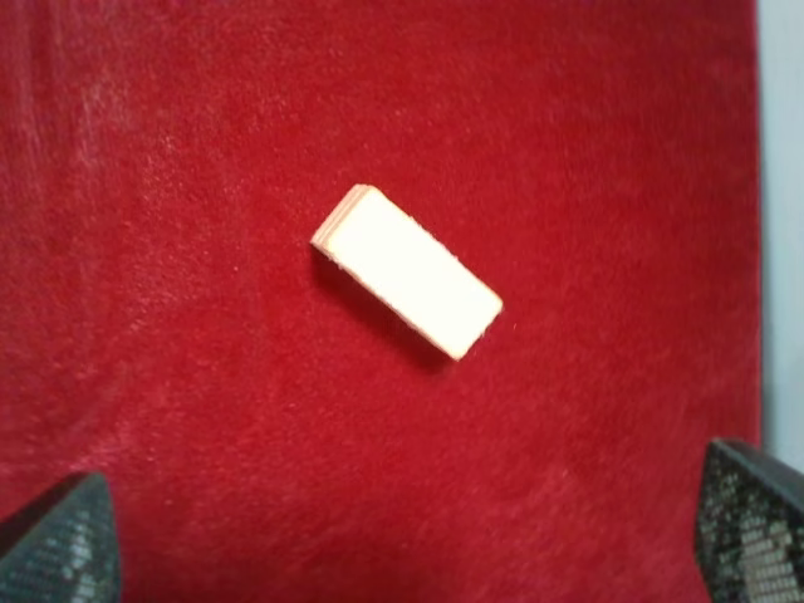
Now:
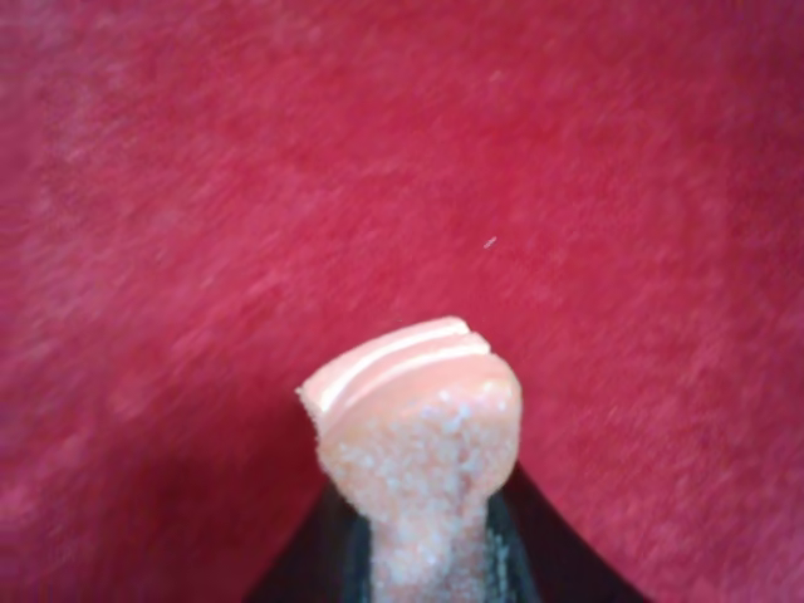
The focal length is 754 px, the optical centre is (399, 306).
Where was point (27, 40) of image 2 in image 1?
[119, 124]
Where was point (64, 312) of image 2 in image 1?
[153, 293]
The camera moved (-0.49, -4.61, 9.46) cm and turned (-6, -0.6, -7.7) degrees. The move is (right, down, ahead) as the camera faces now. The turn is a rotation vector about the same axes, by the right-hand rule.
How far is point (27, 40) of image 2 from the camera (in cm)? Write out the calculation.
Same point in image 1: (119, 124)
Lens distortion: small
With the camera's turn undone = (119, 124) rotated by (6, 0.6, 7.7) degrees = (152, 2)
Disparity in x = 152 - 27 = 125 px
Pixels from centre = 152 - 399 = -247 px
Depth = (focal length × move right - pixels from centre × move ahead) / disparity = (754 × (-0.49) - (-247) × 9.46) / 125 = (-369.46 - (-2336.62)) / 125 = 1967.16 / 125 = 15.7 cm
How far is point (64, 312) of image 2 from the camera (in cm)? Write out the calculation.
Same point in image 1: (153, 293)
Lens distortion: small
With the camera's turn undone = (153, 293) rotated by (6, 0.6, 7.7) degrees = (169, 181)
Disparity in y = 181 - 312 = -131 px
Pixels from centre = 181 - 306 = -125 px
Depth = (focal length × move down - pixels from centre × move ahead) / disparity = (754 × (-4.61) - (-125) × 9.46) / (-131) = (-3475.94 - (-1182.5)) / (-131) = -2293.44 / (-131) = 17.5 cm
